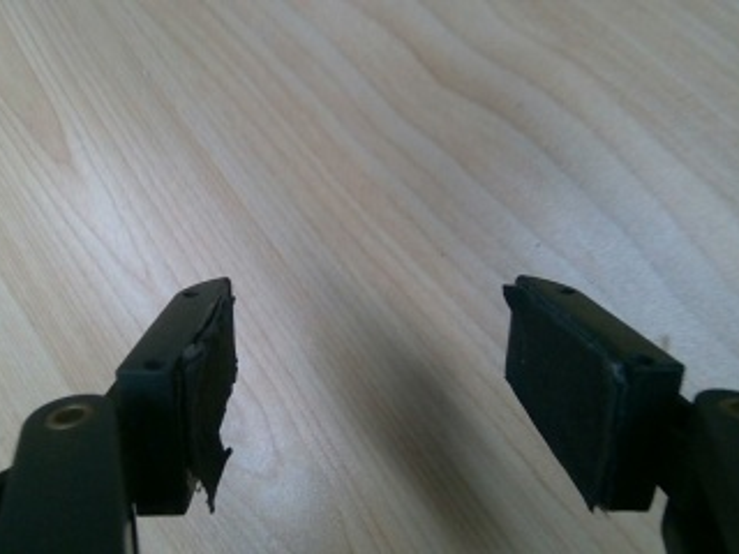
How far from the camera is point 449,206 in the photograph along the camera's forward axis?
0.475 feet

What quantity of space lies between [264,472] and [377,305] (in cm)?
5.6

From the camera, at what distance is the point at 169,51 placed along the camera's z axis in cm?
16.0

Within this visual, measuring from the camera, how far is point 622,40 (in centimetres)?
14.8

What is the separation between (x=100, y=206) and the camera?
6.05 inches

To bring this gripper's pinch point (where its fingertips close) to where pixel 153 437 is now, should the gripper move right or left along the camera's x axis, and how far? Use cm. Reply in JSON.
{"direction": "left", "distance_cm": 2.9}

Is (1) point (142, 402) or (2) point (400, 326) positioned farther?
(2) point (400, 326)

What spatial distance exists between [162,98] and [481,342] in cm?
12.5

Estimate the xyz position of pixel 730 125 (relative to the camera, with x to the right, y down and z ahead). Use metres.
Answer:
(0.097, -0.041, 0.142)

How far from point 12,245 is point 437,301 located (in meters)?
0.137

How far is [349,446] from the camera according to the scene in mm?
137

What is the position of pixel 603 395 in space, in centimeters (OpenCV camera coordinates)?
(3.3, 1.7, 7.3)

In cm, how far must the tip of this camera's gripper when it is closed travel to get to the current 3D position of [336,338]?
3.2

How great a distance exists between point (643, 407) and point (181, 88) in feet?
0.502

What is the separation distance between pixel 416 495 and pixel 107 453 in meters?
0.096

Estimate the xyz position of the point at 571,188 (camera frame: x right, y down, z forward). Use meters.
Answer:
(0.055, -0.025, 0.143)

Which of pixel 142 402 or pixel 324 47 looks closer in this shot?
pixel 142 402

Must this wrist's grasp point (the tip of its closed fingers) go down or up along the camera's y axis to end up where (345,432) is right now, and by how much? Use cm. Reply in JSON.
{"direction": "down", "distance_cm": 3.6}

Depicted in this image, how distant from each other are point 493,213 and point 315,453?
0.272ft

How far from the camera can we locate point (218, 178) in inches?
5.98

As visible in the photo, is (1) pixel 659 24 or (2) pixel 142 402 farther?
(1) pixel 659 24

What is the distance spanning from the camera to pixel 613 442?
7.2cm

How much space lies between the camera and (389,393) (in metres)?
0.138

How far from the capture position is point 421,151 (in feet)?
0.486

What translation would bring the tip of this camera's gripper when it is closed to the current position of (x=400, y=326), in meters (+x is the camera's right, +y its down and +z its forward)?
(0.009, 0.007, 0.028)
